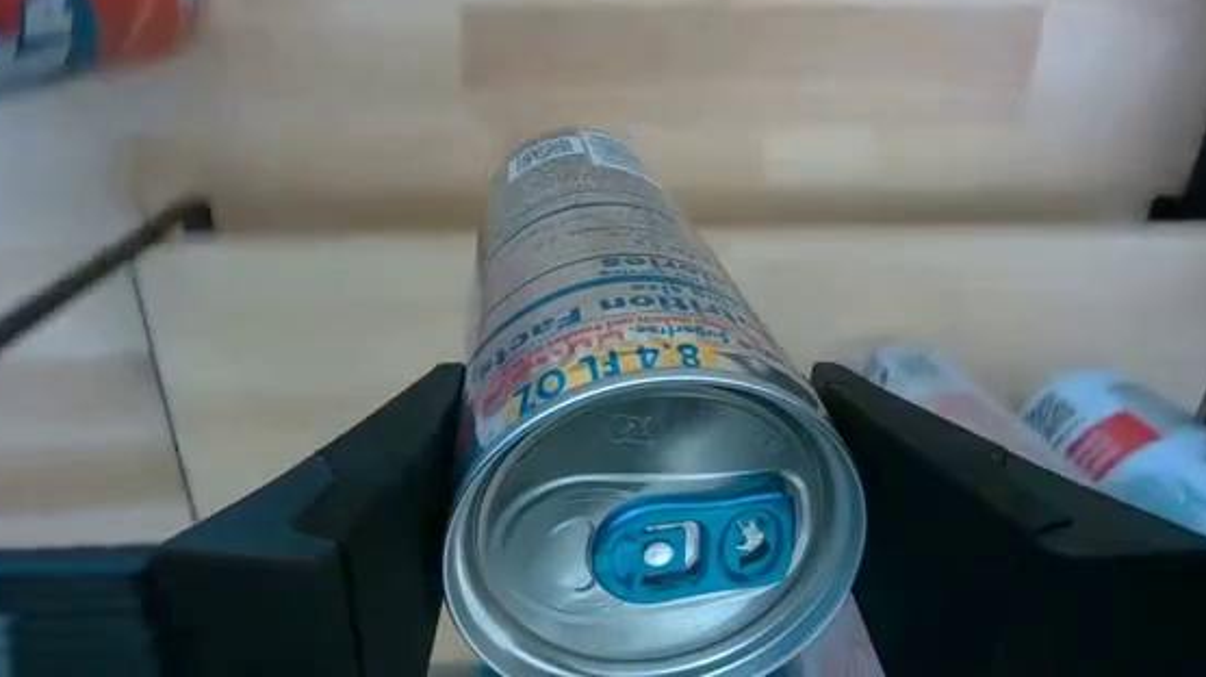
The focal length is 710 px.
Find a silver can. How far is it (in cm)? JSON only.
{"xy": [651, 550], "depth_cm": 8.6}
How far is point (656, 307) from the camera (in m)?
0.090
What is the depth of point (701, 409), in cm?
8.1
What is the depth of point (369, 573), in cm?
6.4
